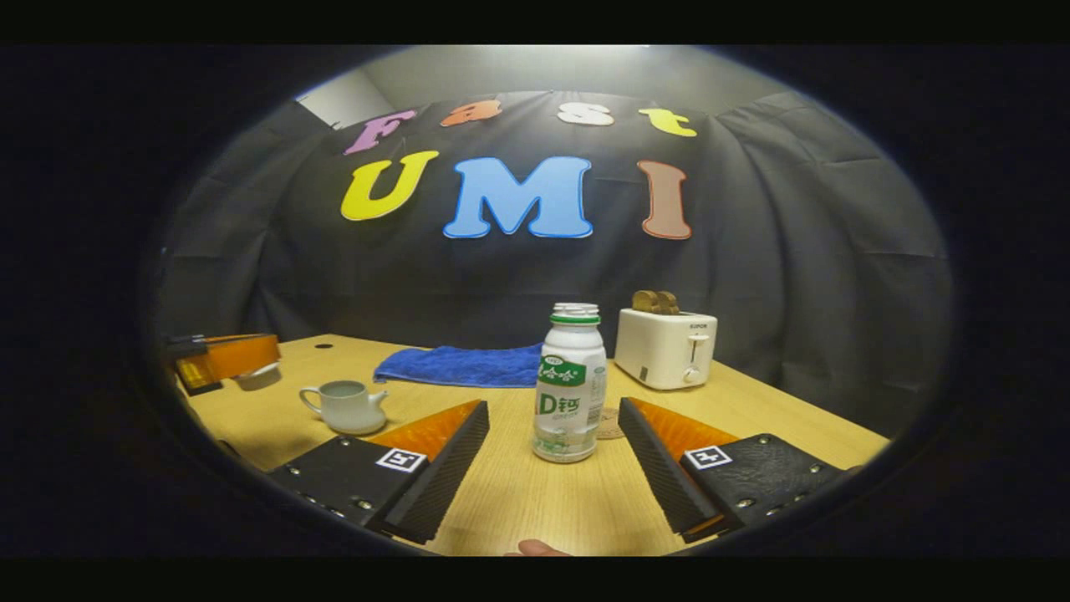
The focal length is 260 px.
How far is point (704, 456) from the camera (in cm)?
6.4
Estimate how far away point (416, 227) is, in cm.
58.6
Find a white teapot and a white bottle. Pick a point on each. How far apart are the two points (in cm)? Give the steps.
White teapot: pixel (347, 405), depth ~ 19.6 cm
White bottle: pixel (568, 385), depth ~ 19.9 cm
Difference in the image plane ~ 23.6 cm
Depth difference = 19.9 - 19.6 = 0.3 cm
Straight-line distance = sqrt(difference in the image plane**2 + depth difference**2) = sqrt(23.6**2 + 0.3**2) = 23.6 cm
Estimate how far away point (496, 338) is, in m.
0.63
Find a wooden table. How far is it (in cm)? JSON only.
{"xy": [536, 502], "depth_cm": 15.8}
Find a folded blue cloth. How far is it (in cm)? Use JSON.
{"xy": [456, 366], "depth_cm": 45.1}
